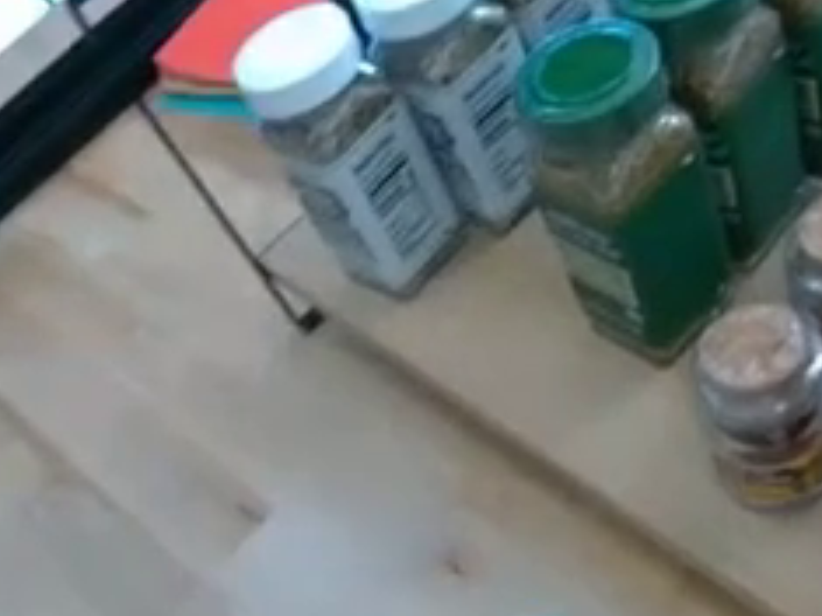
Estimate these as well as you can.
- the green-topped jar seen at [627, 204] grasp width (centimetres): 5
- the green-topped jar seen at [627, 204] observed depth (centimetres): 34
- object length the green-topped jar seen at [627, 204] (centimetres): 11
